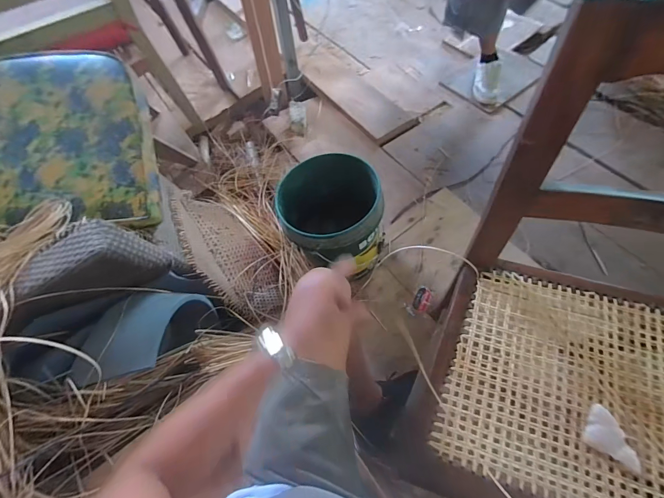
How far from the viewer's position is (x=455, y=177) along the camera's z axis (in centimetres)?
122.2

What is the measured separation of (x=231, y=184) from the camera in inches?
53.11

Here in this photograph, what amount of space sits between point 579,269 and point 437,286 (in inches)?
17.28

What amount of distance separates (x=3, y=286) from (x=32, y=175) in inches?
12.21

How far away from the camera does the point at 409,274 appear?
1.066 meters

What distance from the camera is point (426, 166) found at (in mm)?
1270

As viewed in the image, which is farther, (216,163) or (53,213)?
(216,163)

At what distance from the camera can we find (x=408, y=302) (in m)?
1.009

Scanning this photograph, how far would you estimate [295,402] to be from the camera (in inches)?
19.89

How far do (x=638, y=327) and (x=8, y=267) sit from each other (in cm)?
111.3

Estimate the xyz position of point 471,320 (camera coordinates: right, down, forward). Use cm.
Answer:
(24.2, 12.5, 57.2)

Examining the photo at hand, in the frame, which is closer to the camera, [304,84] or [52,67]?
[52,67]

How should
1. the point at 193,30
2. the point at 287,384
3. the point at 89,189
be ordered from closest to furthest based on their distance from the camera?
the point at 287,384, the point at 89,189, the point at 193,30

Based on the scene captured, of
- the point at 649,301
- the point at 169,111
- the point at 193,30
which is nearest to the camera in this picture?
the point at 649,301

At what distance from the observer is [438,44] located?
1.616 metres

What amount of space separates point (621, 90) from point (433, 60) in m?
0.758

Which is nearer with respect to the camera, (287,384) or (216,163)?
(287,384)

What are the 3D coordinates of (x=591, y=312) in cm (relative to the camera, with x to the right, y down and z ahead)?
(44.1, 10.8, 55.9)

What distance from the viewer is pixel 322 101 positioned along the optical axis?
146.1 cm

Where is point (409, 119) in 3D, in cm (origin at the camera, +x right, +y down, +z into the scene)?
(32.4, -54.3, 138.1)

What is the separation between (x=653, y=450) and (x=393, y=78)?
1.548 metres

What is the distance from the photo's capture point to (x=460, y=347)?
554 millimetres

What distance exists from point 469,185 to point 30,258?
1.246m
